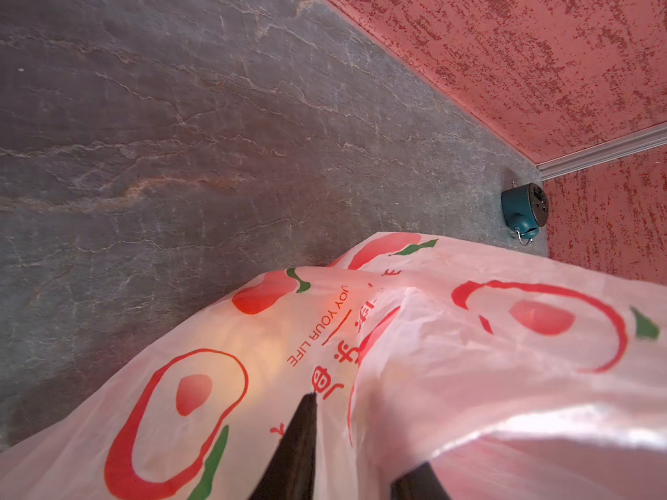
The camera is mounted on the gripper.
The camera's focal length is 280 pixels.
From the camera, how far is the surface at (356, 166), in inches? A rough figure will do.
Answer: Its depth is about 14 inches.
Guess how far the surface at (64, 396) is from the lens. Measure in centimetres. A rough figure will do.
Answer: About 19 centimetres from the camera.
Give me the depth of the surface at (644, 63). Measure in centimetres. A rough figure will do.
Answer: It's 42 centimetres away.
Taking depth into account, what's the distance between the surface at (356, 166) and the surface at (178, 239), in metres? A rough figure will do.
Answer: My estimate is 0.21 metres.
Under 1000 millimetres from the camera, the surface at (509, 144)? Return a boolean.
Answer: True
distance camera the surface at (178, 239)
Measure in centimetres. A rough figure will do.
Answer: Depth: 23 centimetres.
